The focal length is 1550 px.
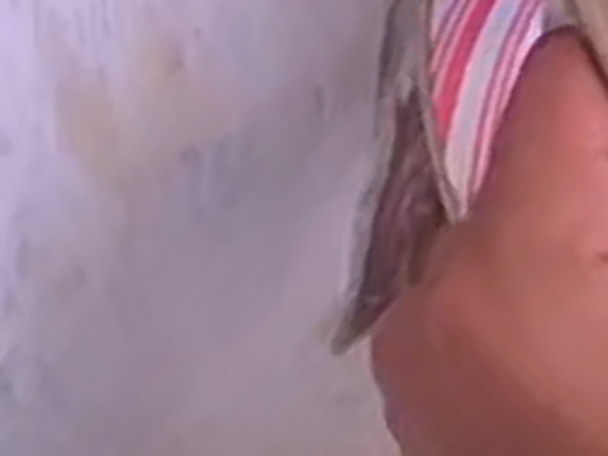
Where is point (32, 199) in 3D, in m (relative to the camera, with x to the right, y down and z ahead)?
(-0.057, -0.006, 0.324)

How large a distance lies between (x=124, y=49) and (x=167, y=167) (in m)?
0.053

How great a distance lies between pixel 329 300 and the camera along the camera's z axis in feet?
1.488

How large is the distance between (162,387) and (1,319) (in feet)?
0.341

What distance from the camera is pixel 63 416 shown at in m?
0.445

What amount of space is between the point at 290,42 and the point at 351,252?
12.3 cm

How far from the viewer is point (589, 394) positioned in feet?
0.731

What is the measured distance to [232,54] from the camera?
313 millimetres

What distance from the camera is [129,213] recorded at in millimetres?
350

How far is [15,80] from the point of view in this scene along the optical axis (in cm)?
28.4

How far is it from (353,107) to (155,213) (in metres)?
0.053

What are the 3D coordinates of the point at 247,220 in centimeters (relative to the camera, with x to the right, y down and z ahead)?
(-1.4, -0.2, 38.9)

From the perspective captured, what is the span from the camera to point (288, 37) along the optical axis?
1.041 ft

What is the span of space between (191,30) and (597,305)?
108 mm

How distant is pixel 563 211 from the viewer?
0.757 feet

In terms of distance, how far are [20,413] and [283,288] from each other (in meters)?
0.081

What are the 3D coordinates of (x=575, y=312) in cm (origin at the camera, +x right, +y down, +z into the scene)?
(3.8, 1.2, 22.4)

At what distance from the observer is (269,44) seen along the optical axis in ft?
1.039
